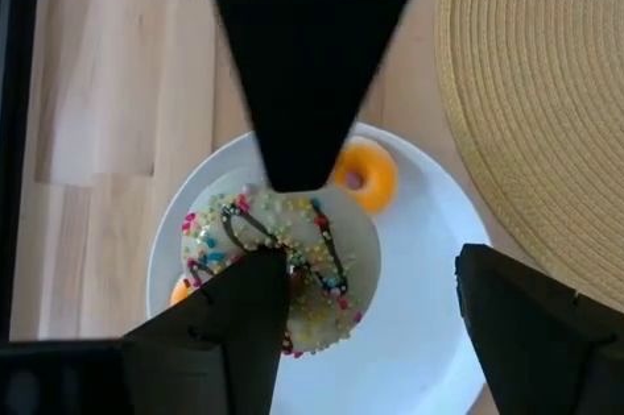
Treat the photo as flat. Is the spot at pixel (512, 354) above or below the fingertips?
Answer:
below
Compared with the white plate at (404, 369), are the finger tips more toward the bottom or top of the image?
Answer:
top
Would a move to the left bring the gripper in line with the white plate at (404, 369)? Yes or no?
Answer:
no
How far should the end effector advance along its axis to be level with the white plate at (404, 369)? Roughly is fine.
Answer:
about 9 cm
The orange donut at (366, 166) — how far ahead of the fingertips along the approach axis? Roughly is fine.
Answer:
about 12 cm
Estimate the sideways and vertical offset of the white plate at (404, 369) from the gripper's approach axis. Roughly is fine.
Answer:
right: 3 cm and down: 13 cm
